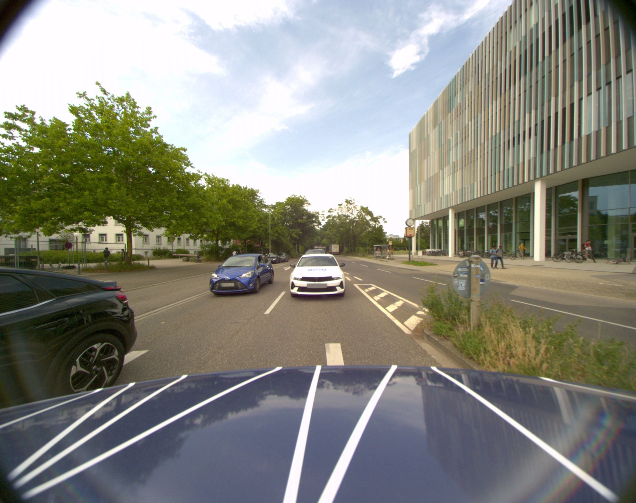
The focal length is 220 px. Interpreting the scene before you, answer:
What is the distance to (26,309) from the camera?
2.07 metres

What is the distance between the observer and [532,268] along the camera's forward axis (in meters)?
16.8

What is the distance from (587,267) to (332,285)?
835 inches

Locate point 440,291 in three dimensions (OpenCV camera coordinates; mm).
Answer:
(2142, 657, 3952)

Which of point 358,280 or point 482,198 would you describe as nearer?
point 358,280

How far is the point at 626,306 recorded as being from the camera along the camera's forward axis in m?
6.76

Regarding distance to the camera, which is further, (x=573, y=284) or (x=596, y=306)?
(x=573, y=284)

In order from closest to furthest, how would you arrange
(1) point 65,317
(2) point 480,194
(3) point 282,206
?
(1) point 65,317
(2) point 480,194
(3) point 282,206

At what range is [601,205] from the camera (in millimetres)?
20983

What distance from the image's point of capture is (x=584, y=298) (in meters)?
7.80

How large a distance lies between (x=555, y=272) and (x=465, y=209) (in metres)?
27.2

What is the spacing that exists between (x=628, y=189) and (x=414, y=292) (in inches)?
1043

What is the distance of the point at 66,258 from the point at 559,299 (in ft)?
129

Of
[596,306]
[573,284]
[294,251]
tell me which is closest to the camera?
[596,306]

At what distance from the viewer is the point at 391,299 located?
7.41m

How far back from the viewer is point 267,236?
37917mm

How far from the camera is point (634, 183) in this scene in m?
22.9

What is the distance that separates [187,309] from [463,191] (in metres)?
37.7

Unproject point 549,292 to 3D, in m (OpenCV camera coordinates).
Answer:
(9.24, 1.53, 8.95)

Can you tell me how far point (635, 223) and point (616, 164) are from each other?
5882mm

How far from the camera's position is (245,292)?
25.1 feet

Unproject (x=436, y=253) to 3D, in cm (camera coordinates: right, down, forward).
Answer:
(2176, -9, 4159)

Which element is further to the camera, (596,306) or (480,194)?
(480,194)
